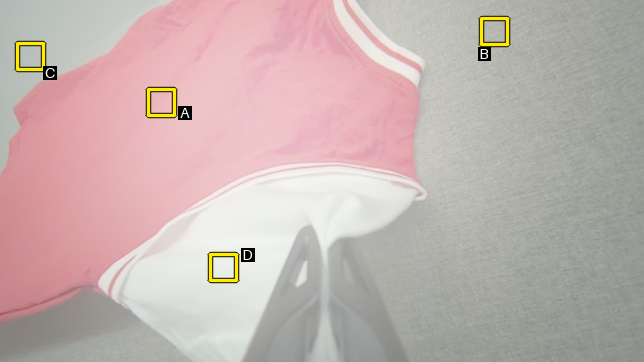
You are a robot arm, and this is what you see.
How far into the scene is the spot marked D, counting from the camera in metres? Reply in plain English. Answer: Roughly 0.134 metres from the viewpoint.
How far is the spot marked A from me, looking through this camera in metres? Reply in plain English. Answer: Estimated at 0.301 metres.
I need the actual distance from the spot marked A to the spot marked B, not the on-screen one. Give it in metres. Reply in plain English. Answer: It comes to 0.234 metres.
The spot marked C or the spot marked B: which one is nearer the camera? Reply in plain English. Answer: The spot marked B is closer.
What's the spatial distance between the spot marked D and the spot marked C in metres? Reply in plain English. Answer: Close to 1.065 metres.
